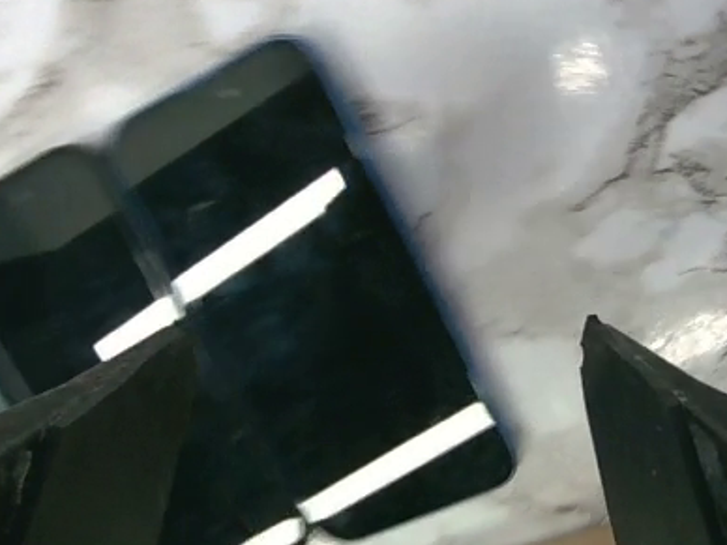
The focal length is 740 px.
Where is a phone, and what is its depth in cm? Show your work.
Pixel: (321, 321)
Edges: (201, 78), (416, 515)
Size in pixels = sqrt((416 - 201)^2 + (515 - 78)^2) = 487 px
Actual size ≈ 14.7 cm
Depth = focal length * actual size / size in pixels = 740 * 14.7 / 487 = 22.3 cm
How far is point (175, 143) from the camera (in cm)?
21.3
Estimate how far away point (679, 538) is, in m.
0.095
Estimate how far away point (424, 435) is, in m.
0.223
